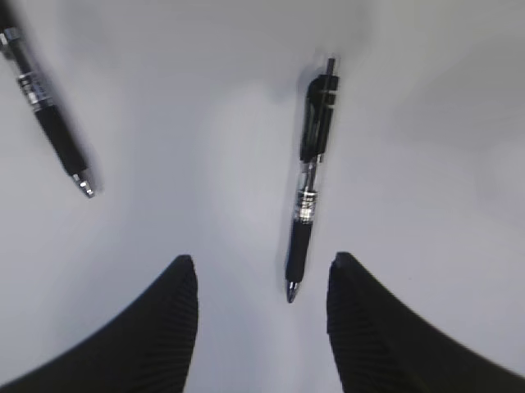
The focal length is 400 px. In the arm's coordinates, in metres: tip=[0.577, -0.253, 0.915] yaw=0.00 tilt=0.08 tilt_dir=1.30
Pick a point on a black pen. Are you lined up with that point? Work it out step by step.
Black pen: pixel (29, 78)
Where the gripper would land: (251, 154)
Gap right in the picture: about -0.115 m
Gap up in the picture: about 0.042 m
Picture right, in the arm's axes = (cos(yaw), sin(yaw)) = (cos(0.00), sin(0.00)) = (1.000, 0.000)
Picture up, in the arm's axes = (-sin(yaw), cos(yaw)) = (0.000, 1.000)
Move = gap right * picture right + gap up * picture up = -0.115 * (1.000, 0.000) + 0.042 * (0.000, 1.000) = (-0.115, 0.042) m
New position = tip + move = (0.577, -0.253) + (-0.115, 0.042) = (0.462, -0.211) m
Distance to move = sqrt((-0.115)^2 + 0.042^2) = 0.122 m
Lined up (within 0.02 m)? 0.122 >= 0.02, so no
